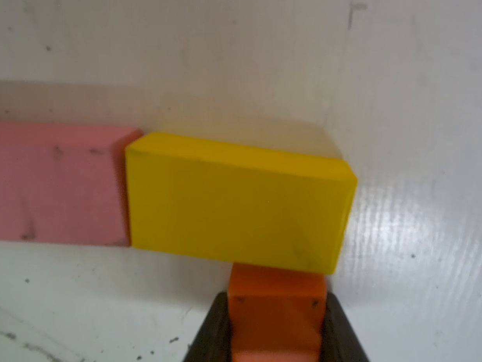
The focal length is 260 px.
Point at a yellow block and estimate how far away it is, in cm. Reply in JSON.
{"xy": [235, 200], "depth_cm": 6.7}
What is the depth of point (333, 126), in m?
0.07
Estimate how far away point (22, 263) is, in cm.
9.2
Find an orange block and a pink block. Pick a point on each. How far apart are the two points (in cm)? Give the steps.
Orange block: at (274, 331), depth ~ 8.0 cm
Pink block: at (13, 181), depth ~ 6.5 cm
Gap in the image plane ~ 7.8 cm
Depth gap = 8.0 - 6.5 = 1.5 cm
Distance = sqrt(gap in the image plane**2 + depth gap**2) = sqrt(7.8**2 + 1.5**2) = 7.9 cm
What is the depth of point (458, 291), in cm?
9.4
